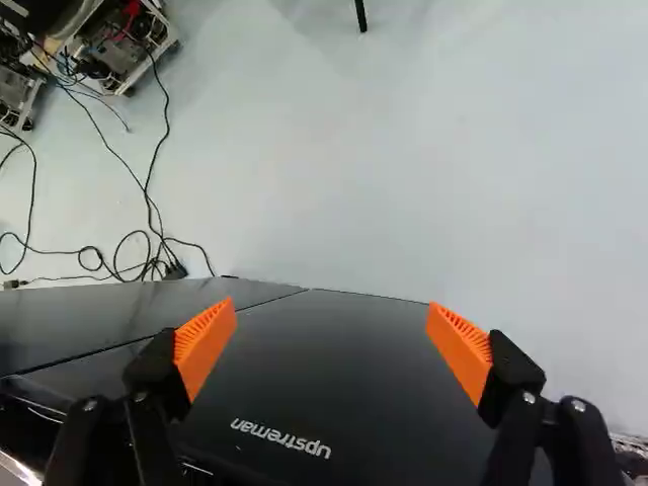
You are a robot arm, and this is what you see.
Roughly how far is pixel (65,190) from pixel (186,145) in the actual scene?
It comes to 85.6 centimeters.
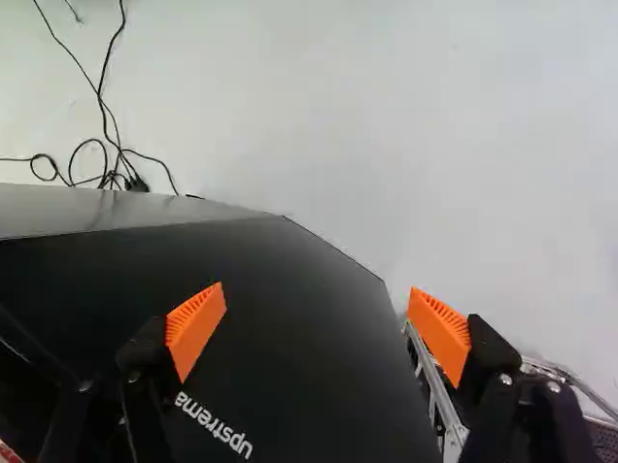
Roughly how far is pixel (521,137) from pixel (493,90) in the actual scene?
It comes to 17.3 centimeters.
